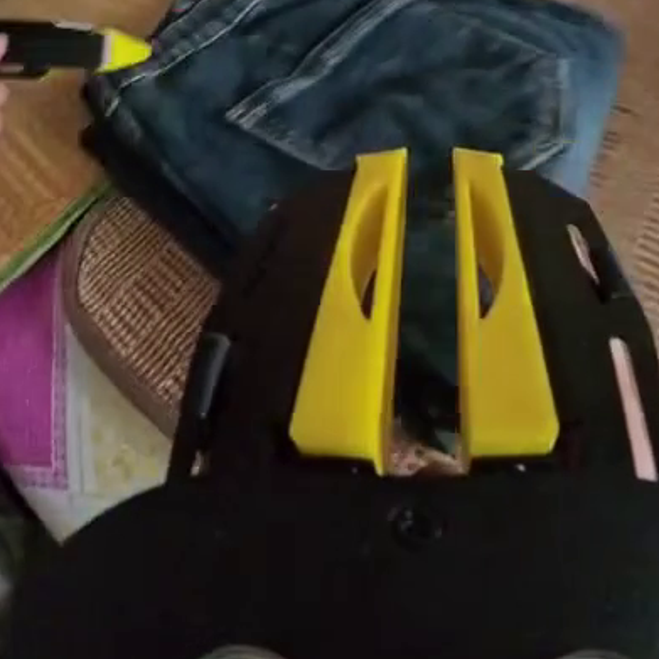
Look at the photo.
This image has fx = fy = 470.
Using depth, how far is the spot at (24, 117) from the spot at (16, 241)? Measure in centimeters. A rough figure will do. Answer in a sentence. In the real scene, the spot at (24, 117) and the spot at (16, 241) are separated by 22 cm, point to point.
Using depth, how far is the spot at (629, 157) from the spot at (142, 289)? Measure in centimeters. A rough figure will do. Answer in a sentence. In the real scene, the spot at (629, 157) and the spot at (142, 289) are separated by 50 cm, point to point.
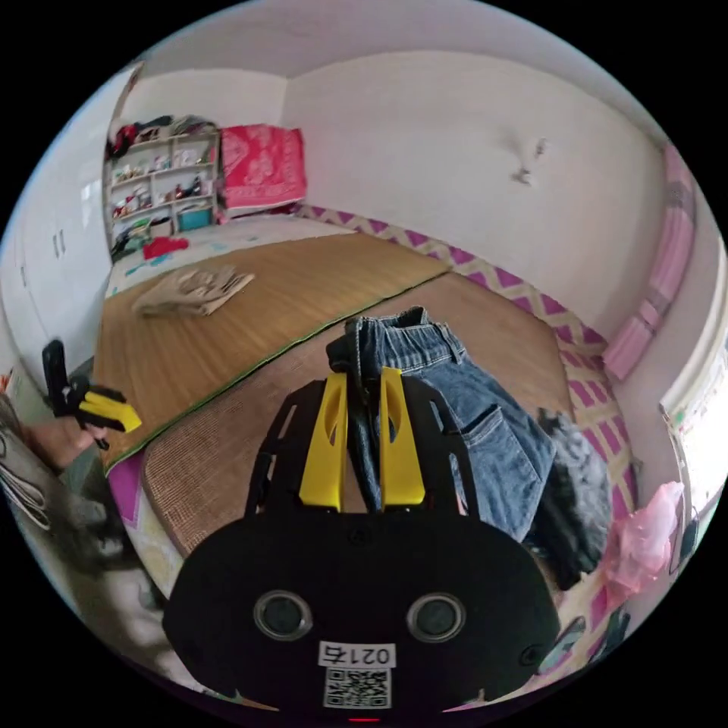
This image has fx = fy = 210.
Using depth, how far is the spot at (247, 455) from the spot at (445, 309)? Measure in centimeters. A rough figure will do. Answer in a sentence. In the real scene, the spot at (247, 455) and the spot at (445, 309) are separated by 140 cm, point to point.
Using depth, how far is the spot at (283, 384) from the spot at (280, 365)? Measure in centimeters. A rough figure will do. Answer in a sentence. In the real scene, the spot at (283, 384) and the spot at (280, 365) are separated by 9 cm, point to point.
